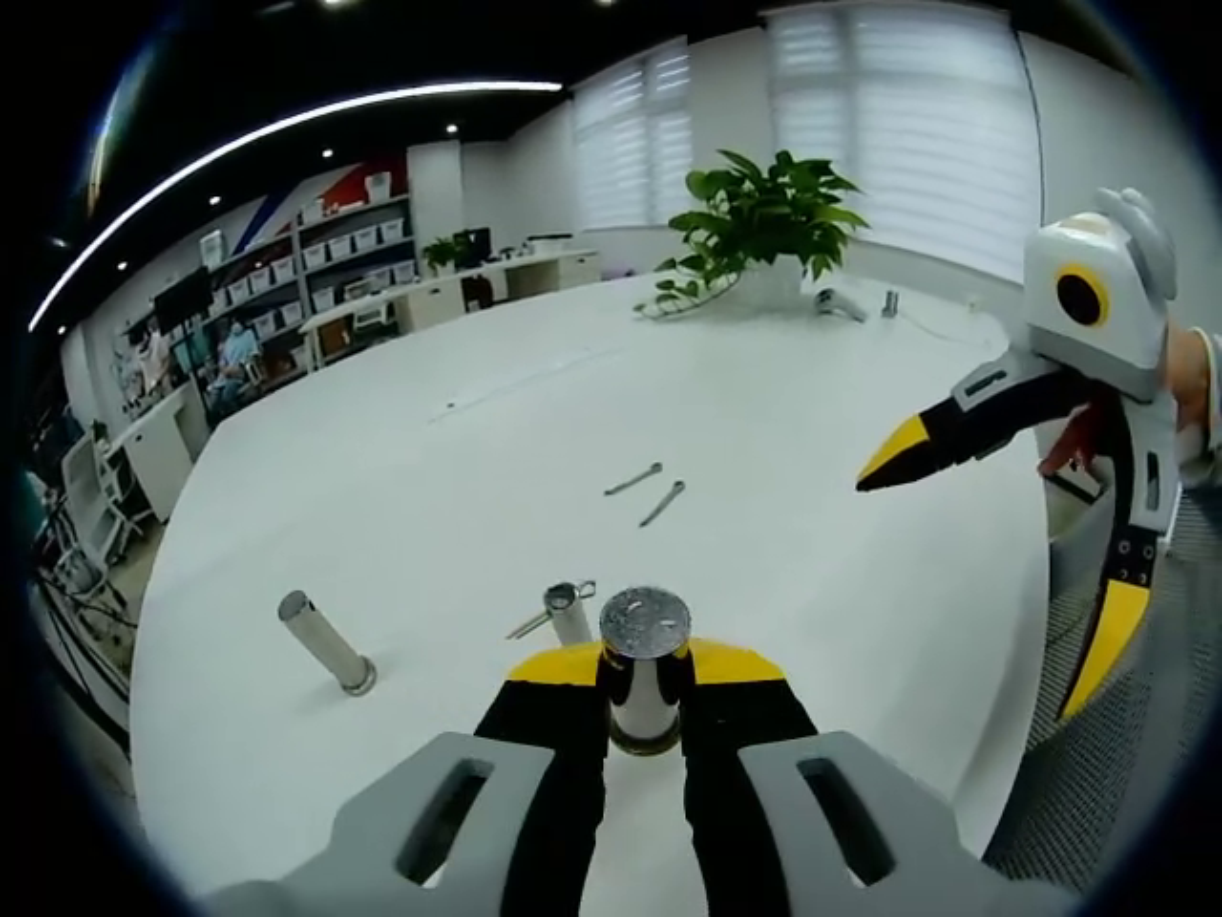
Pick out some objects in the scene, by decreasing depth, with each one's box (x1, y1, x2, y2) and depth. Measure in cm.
1. white storage bin: [365, 172, 391, 203]; 308.2 cm
2. white storage bin: [327, 233, 353, 262]; 305.5 cm
3. green potted plant: [636, 151, 869, 317]; 62.9 cm

